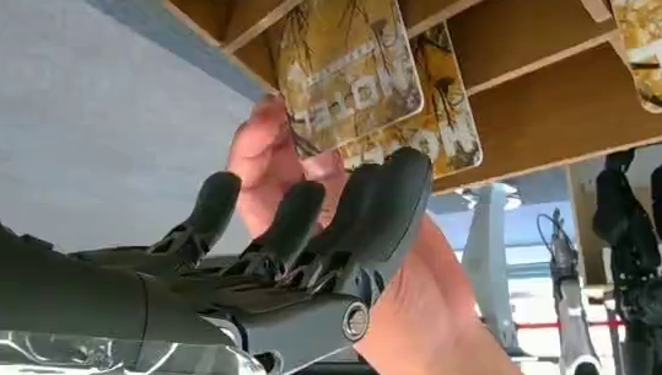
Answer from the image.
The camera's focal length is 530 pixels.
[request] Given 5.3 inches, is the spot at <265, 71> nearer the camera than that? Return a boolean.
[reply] False
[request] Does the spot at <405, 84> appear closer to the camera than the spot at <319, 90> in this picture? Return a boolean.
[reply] True
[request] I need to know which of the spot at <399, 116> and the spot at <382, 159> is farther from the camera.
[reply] spot at <382, 159>
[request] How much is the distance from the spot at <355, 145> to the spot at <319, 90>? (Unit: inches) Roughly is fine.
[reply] 1
